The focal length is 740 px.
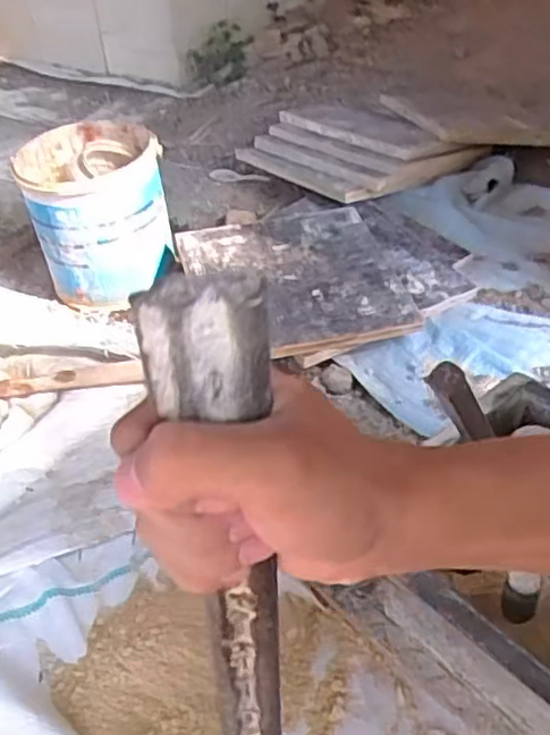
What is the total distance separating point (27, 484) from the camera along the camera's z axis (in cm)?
76.5

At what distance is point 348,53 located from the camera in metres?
1.520

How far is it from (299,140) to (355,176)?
0.118 meters

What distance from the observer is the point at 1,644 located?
24.89 inches

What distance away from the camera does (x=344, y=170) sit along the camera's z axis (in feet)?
3.491

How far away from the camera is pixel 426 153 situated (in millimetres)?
1086

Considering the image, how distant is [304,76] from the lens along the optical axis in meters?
1.527

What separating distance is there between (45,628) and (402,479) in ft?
1.659

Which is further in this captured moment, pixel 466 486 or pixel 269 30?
pixel 269 30

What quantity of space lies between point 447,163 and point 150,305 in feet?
3.304

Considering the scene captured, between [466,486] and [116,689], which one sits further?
[116,689]

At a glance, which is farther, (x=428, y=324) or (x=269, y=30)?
(x=269, y=30)

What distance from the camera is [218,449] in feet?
0.690

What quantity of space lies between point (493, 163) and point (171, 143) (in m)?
0.530

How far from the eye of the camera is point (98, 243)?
0.900 m

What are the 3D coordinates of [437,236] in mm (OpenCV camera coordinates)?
(221, -178, 1028)

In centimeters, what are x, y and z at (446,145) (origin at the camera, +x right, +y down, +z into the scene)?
(25.1, -32.6, 111.4)

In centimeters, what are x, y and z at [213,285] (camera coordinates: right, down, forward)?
(-1.6, -2.2, 20.0)

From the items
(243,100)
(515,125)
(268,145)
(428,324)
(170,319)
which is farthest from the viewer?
(243,100)

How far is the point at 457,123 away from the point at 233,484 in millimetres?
1098

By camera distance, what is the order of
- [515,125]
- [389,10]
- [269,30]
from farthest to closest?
[389,10] > [269,30] > [515,125]

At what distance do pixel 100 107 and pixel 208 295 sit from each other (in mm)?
1365

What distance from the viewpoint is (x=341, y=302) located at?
34.20 inches
